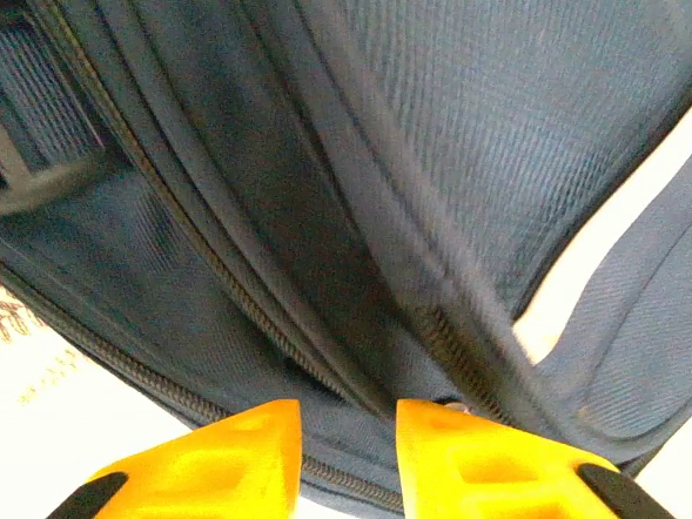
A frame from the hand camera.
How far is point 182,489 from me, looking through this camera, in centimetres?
Seen from the camera, point 182,489 lies at a depth of 6.4 cm.
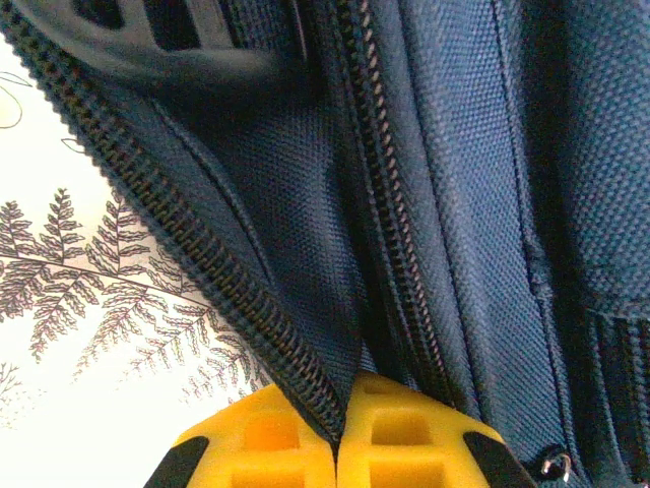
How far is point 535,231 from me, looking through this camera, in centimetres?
Seen from the camera, point 535,231 lies at a depth of 8.4 cm.
